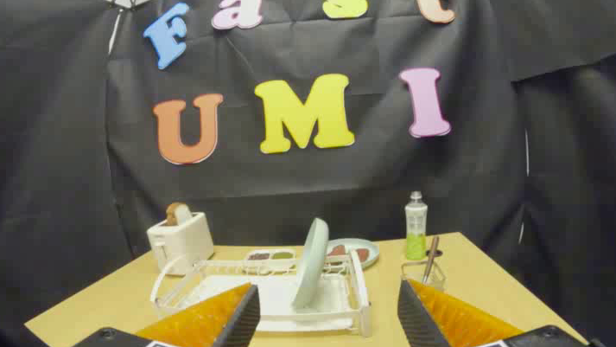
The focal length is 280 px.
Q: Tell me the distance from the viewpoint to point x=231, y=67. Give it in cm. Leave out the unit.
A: 101.3
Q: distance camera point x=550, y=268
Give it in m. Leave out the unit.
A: 0.672
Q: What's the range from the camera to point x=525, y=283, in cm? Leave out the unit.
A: 81.0
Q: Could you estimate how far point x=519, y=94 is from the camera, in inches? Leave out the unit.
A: 33.6
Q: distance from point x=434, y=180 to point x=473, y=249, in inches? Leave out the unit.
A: 14.1
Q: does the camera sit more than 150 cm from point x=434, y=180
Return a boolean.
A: False
